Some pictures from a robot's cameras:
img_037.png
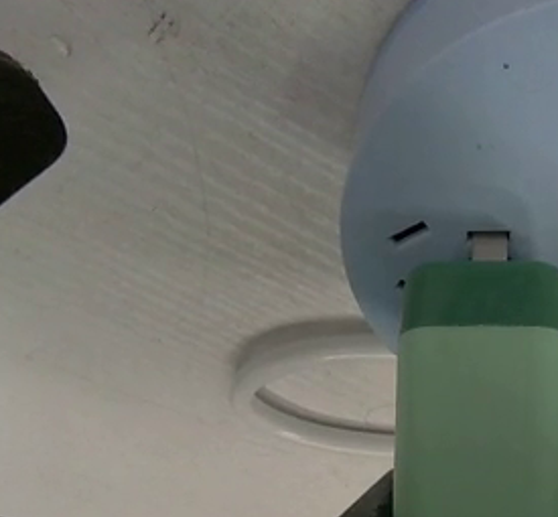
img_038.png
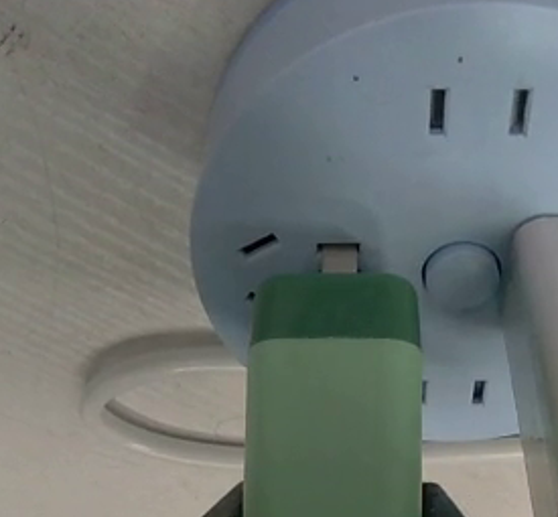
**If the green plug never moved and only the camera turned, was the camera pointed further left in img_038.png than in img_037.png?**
No

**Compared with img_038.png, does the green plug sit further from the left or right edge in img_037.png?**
Left

